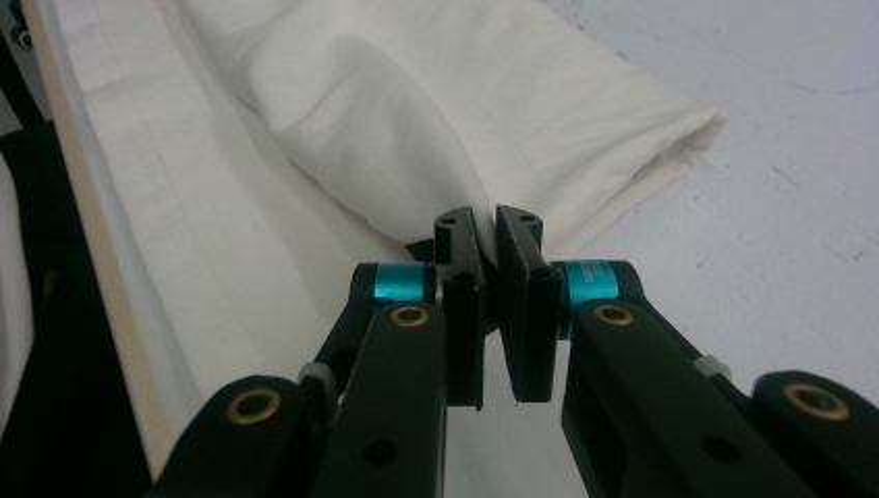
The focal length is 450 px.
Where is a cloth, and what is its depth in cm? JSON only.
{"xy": [295, 125], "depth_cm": 17.7}
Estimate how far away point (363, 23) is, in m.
0.222
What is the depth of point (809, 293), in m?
0.153
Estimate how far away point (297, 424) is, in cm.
5.5
